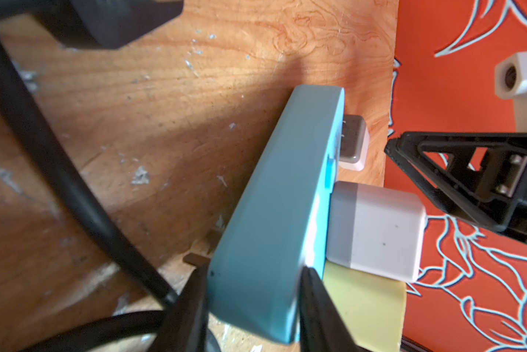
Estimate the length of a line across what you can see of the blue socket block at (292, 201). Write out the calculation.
True size ~ 12.5 cm
Endpoints: (242, 328), (339, 87)
Apparent size = sqrt((339 - 242)**2 + (328 - 87)**2) = 260 px
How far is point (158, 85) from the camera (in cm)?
8.6
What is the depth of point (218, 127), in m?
0.11
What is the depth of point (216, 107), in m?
0.11
